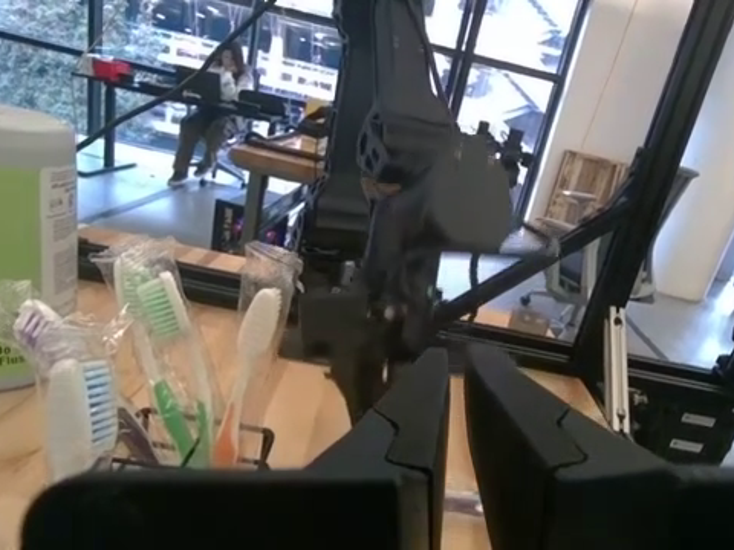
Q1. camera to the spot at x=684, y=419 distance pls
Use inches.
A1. 24.5

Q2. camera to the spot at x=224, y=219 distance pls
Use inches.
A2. 98.1

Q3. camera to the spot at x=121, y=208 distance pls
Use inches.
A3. 137.9

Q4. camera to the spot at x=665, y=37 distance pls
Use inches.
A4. 136.7

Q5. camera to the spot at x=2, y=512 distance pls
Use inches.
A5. 12.7

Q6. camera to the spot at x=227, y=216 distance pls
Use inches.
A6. 97.9

